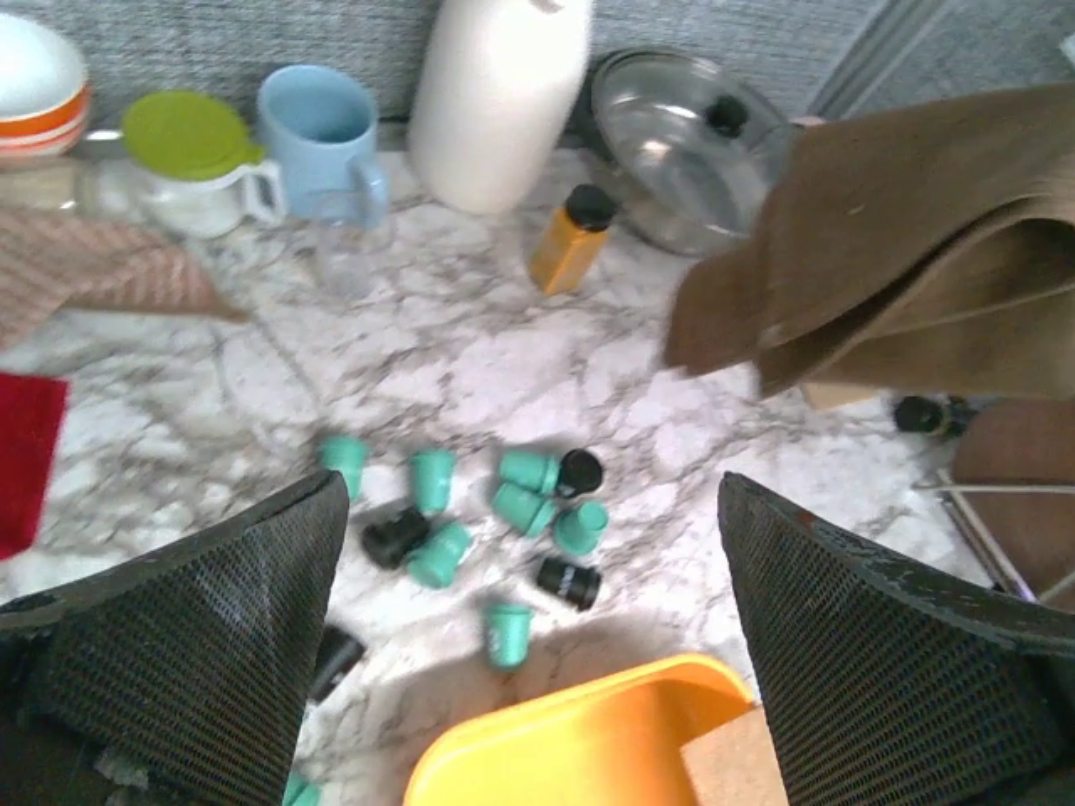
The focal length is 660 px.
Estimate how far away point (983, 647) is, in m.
0.060
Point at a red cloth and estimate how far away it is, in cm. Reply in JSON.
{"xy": [31, 402], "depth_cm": 43.6}
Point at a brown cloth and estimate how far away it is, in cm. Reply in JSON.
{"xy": [61, 261], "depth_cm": 44.2}
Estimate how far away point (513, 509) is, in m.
0.496
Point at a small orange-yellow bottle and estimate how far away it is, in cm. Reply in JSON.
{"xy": [576, 234], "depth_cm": 55.7}
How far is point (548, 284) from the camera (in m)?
0.614
